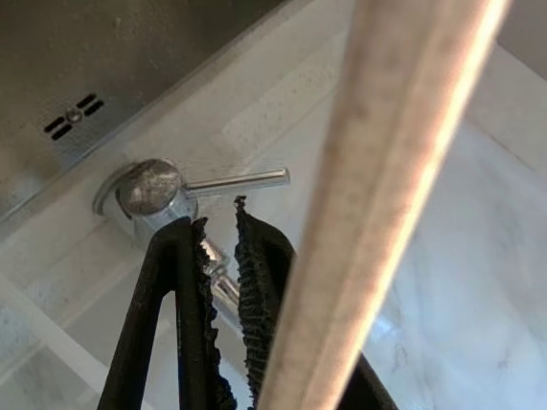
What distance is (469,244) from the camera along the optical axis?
590mm

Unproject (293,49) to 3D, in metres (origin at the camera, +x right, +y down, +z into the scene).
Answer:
(0.016, -0.152, 0.634)

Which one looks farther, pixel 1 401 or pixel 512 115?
pixel 512 115

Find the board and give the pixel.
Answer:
(390, 171)

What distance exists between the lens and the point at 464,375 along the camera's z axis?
0.530 metres

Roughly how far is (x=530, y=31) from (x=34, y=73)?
1.600ft

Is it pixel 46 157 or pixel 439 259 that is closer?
pixel 46 157

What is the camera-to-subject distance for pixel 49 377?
18.30 inches

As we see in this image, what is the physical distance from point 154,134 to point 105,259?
0.116 m

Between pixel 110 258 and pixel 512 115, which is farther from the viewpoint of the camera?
pixel 512 115

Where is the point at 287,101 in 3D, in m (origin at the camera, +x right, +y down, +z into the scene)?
(0.011, -0.104, 0.649)

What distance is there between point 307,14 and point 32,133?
0.288m

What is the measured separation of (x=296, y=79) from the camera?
0.660 metres

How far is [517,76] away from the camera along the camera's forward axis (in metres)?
0.697

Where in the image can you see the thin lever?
[238,183]

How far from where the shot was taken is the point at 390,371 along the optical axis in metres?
0.518

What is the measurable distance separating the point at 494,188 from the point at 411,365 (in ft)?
0.650

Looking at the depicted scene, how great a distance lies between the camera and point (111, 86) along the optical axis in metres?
0.520

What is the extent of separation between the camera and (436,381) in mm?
522
